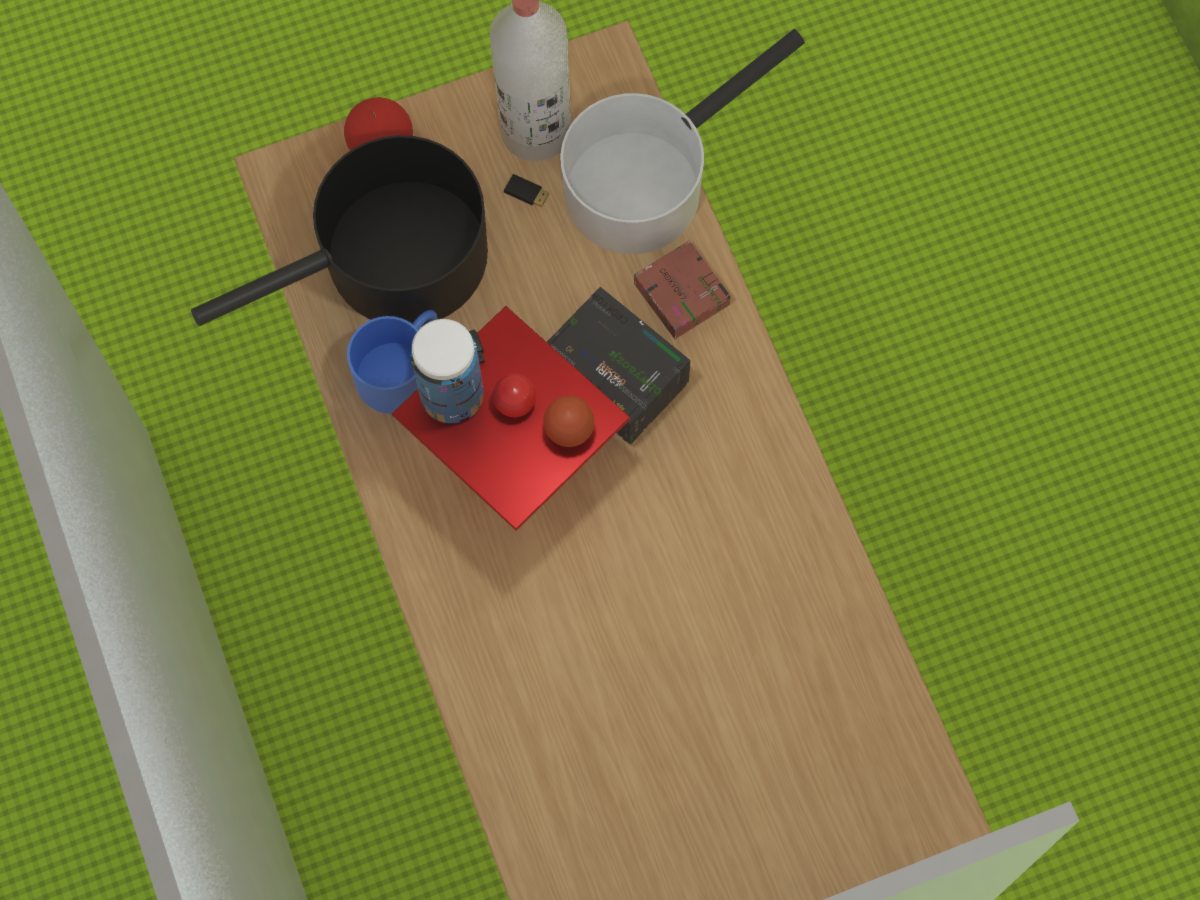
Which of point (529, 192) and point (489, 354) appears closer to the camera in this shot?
point (489, 354)

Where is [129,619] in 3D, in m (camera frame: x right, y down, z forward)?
(-0.486, 0.175, 2.318)

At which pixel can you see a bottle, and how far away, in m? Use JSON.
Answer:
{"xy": [531, 78], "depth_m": 2.563}

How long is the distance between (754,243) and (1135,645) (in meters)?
0.852

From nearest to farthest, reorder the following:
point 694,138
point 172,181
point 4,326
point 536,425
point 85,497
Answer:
point 4,326, point 85,497, point 536,425, point 694,138, point 172,181

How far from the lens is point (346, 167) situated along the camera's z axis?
2657mm

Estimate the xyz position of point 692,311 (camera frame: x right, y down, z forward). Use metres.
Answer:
(0.110, -0.164, 2.658)

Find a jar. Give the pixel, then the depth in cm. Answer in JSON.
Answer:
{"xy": [447, 371], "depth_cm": 237.6}

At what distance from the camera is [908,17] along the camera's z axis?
366.6 cm

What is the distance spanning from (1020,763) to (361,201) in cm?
128.6

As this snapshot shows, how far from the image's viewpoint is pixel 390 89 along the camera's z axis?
11.921ft

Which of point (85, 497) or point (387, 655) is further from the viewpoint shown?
point (387, 655)

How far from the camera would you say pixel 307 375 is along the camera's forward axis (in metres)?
3.470

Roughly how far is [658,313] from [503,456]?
0.997 feet

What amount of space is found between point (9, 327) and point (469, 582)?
62.7 cm

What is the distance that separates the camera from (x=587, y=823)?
8.161 ft

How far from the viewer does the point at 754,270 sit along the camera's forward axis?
3.520 m

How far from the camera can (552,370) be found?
8.302ft

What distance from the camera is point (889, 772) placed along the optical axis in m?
2.503
